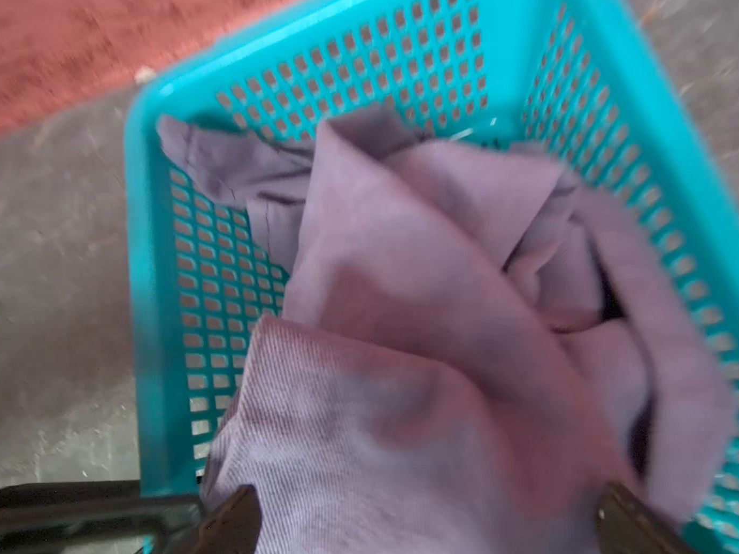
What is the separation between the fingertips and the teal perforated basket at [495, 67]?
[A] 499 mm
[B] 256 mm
B
